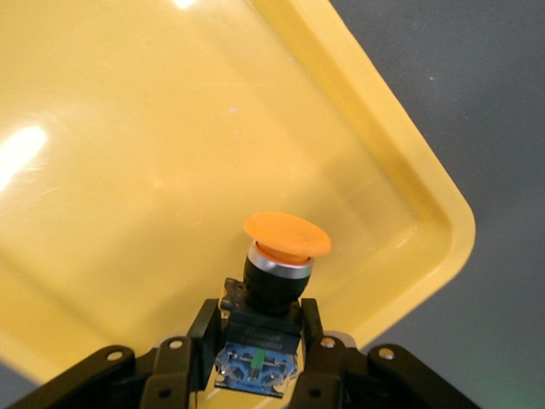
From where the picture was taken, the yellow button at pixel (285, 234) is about 134 mm away.
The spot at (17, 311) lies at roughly 198 mm from the camera.
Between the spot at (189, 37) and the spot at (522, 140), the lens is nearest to the spot at (189, 37).
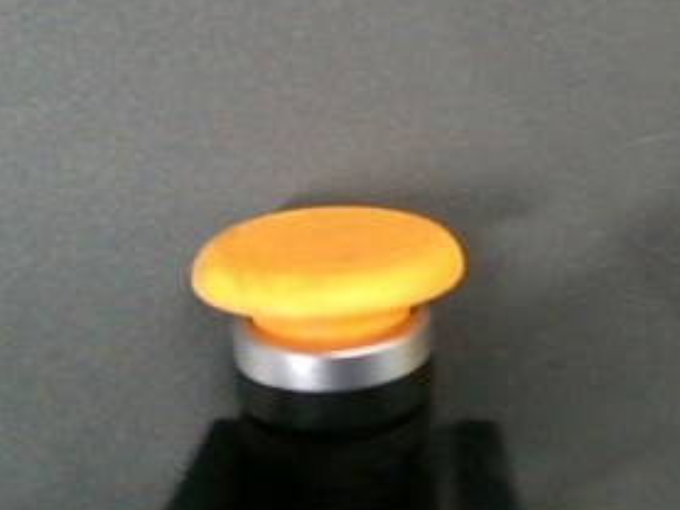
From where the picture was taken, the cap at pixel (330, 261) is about 135 mm away.
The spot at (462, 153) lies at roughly 153 mm from the camera.
